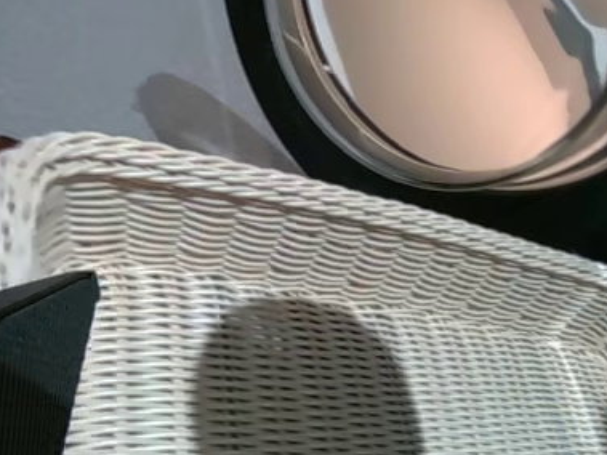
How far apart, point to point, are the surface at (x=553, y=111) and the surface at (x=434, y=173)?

3.1in

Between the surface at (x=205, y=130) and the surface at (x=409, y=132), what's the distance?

18.6in

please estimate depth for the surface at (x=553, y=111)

15.1in

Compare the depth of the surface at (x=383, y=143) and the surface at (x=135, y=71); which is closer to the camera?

The surface at (x=383, y=143)

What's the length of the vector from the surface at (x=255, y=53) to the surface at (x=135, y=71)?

14.6in

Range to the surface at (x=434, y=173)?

16.1in

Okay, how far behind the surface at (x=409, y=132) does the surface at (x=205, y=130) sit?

16.6in

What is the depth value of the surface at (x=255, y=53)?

21.2in

